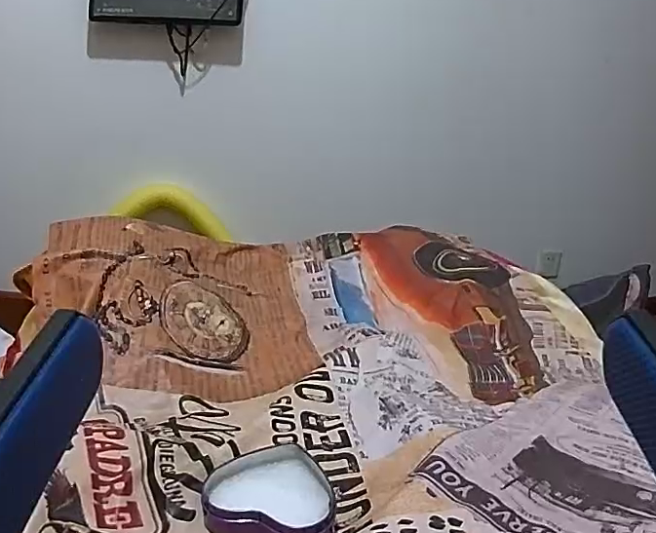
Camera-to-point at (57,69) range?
about 55.6 in

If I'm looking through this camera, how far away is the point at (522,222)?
about 72.7 in

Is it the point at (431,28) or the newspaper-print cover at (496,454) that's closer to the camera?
the newspaper-print cover at (496,454)

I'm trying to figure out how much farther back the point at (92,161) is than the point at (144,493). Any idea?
about 41.8 in

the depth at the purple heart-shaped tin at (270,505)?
about 17.2 in

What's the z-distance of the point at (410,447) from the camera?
about 19.8 in

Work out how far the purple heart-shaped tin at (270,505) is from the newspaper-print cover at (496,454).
about 7.5 in

